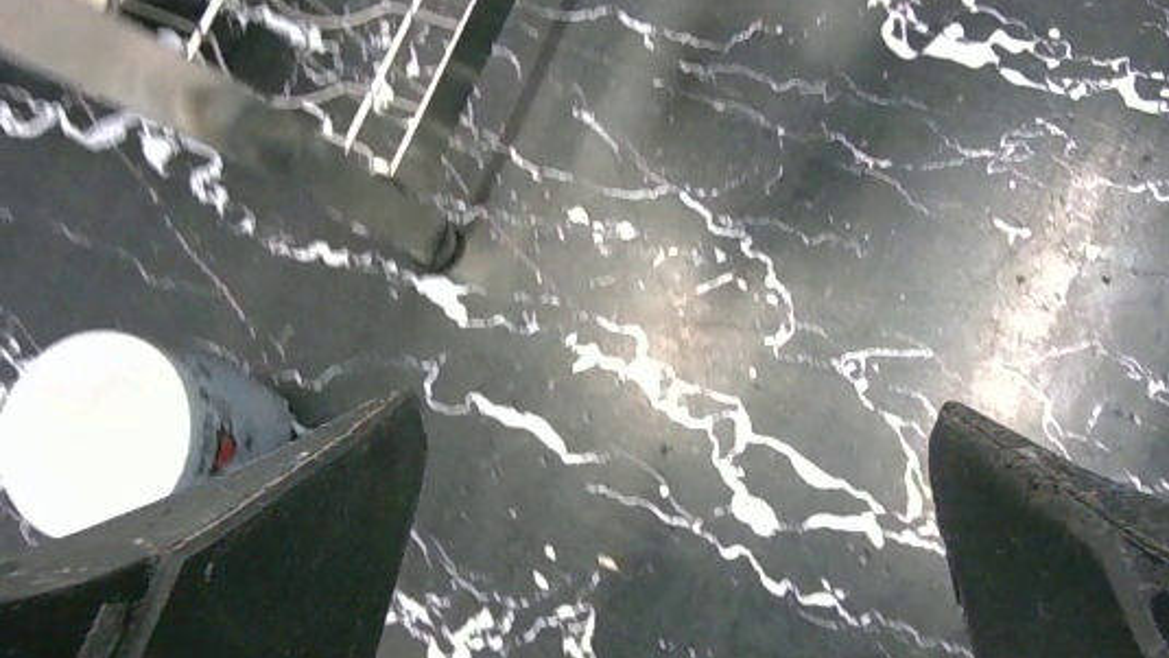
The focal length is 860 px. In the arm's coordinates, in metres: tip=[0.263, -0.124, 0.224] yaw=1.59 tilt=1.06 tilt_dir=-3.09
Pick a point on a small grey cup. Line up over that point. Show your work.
Small grey cup: at (99, 431)
Going straight down, the gripper lands at: (710, 458)
Offset right in the image: about -0.203 m
Offset up in the image: about 0.005 m
Image right, in the arm's axes = (cos(yaw), sin(yaw)) = (cos(1.59), sin(1.59)) = (-0.019, 1.000)
Image up, in the arm's axes = (-sin(yaw), cos(yaw)) = (-1.000, -0.019)
Move = offset right * image right + offset up * image up = -0.203 * (-0.019, 1.000) + 0.005 * (-1.000, -0.019) = (-0.001, -0.203) m
Target = tip + move = (0.263, -0.124) + (-0.001, -0.203) = (0.262, -0.327) m
Length of the move = sqrt((-0.001)^2 + (-0.203)^2) = 0.203 m
Lined up before the move (within 0.02 m)? 0.203 >= 0.02, so no
